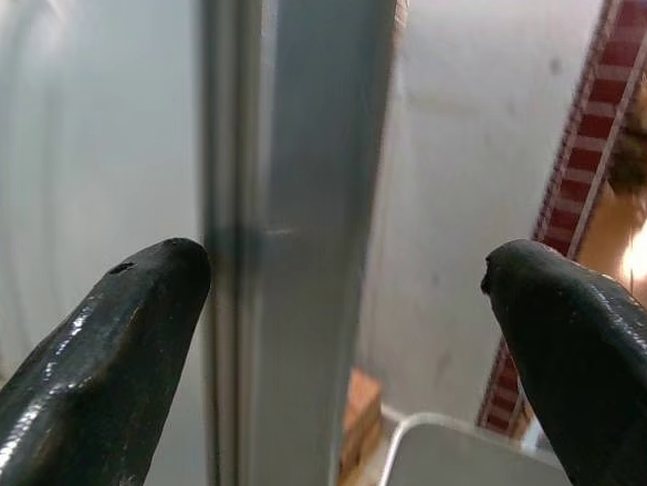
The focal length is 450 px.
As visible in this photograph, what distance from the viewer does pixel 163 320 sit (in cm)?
7.5

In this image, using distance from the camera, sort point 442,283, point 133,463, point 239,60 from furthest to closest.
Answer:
point 442,283 → point 239,60 → point 133,463

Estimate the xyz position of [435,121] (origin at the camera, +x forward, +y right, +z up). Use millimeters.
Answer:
(829, 207, 226)

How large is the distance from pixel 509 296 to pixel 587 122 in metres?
0.713

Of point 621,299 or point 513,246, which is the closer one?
point 621,299

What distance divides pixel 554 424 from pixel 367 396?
3.123ft

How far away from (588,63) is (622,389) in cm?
74.7

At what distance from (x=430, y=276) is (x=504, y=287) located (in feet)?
2.646

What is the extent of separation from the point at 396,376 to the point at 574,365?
963mm

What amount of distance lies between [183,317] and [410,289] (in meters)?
0.858

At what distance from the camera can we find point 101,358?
0.197 ft

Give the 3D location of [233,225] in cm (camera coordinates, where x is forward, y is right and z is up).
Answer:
(10.0, -2.0, 0.4)

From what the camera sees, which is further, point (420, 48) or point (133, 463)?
point (420, 48)

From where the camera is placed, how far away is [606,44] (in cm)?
63.6

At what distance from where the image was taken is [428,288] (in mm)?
894

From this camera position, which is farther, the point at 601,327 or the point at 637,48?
the point at 637,48

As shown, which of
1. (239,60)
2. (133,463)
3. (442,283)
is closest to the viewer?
(133,463)

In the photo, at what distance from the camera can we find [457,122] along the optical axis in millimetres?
810

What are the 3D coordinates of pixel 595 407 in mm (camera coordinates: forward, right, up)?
(70, 41, -25)

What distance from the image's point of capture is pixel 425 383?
3.146 ft

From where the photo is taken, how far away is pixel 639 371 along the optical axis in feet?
0.202

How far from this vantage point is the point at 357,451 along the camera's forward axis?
37.53 inches

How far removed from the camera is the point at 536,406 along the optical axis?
0.086 m
